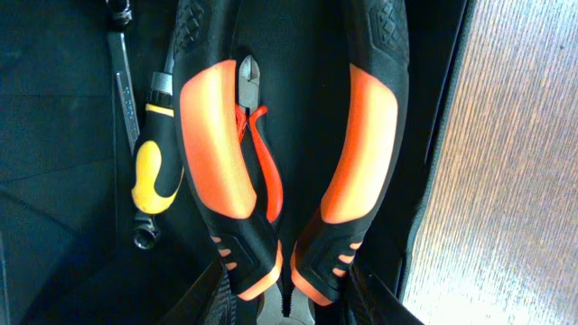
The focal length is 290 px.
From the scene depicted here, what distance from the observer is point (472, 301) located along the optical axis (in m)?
0.198

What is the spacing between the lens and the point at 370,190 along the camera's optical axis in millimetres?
67

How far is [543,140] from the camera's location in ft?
0.559

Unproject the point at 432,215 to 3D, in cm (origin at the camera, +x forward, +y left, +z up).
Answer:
(18.8, -9.2, -3.4)

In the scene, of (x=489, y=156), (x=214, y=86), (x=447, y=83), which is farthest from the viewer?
(x=489, y=156)

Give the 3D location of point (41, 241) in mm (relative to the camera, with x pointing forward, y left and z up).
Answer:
(151, 129, -41)

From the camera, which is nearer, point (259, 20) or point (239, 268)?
point (239, 268)

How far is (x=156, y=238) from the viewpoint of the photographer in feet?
0.673

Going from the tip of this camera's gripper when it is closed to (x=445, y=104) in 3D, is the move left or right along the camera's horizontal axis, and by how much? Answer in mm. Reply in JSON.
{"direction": "right", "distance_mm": 51}

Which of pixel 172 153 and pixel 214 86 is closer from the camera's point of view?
pixel 214 86

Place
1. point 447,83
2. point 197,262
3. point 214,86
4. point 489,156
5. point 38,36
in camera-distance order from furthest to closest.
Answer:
point 197,262 > point 489,156 > point 38,36 > point 447,83 > point 214,86

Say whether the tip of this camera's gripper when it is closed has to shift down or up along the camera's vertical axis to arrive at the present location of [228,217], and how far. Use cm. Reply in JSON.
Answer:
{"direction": "up", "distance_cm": 2.1}

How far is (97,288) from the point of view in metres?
0.177

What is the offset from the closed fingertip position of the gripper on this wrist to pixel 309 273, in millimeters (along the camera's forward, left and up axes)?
(-19, -6, 5)

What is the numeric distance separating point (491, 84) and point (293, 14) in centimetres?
12.1

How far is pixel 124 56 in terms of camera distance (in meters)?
0.179

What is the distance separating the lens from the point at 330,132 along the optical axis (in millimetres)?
182

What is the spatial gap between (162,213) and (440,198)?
0.186 meters

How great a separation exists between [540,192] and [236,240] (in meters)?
0.197

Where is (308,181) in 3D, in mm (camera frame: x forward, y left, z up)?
(191, -12, -12)

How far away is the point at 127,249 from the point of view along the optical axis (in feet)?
0.681

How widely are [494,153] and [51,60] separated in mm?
249

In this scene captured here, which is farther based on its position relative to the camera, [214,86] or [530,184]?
[530,184]

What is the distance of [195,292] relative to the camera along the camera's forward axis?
0.066m

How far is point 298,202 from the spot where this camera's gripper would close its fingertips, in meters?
0.100

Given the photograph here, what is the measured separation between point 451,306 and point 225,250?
19.7cm

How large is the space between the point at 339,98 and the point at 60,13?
6.08 inches
